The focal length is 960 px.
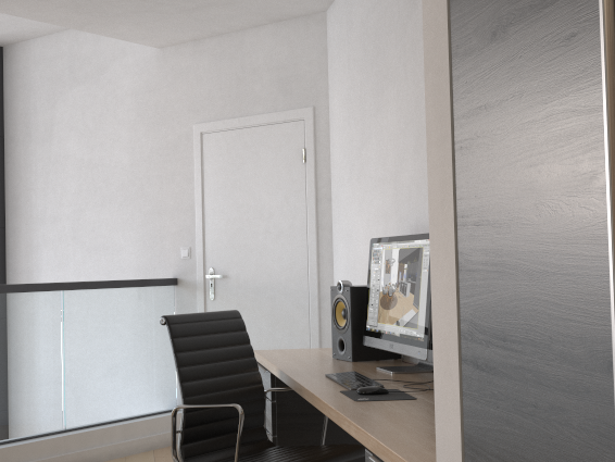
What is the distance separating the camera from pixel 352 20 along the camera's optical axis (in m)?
5.18

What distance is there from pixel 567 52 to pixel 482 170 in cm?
35

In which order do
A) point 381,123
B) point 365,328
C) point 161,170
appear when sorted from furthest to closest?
1. point 161,170
2. point 381,123
3. point 365,328

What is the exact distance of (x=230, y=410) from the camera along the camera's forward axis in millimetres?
3832

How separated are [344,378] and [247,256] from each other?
271 cm

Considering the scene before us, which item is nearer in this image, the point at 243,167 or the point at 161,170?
the point at 243,167

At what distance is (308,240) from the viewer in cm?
591

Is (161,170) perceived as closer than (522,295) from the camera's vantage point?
No

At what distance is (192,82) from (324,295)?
1.76 meters

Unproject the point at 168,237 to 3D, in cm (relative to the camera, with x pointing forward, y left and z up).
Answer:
(658, 95, -5)

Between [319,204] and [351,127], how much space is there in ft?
2.44

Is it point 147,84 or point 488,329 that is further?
point 147,84

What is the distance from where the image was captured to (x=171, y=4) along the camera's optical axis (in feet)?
18.2

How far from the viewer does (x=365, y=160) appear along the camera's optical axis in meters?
4.96

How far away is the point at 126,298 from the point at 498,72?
4867mm

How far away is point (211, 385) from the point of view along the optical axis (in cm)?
376

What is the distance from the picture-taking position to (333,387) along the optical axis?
11.1 ft

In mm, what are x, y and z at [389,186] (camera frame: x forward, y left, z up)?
(4519, -376, 206)

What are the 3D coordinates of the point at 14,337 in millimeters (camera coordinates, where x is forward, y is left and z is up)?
(5407, 1678, -612)

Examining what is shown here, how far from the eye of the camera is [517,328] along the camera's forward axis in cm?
151

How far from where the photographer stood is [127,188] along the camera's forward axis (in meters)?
6.81

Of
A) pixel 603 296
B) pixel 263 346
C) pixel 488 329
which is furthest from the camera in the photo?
pixel 263 346

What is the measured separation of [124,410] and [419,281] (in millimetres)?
3079
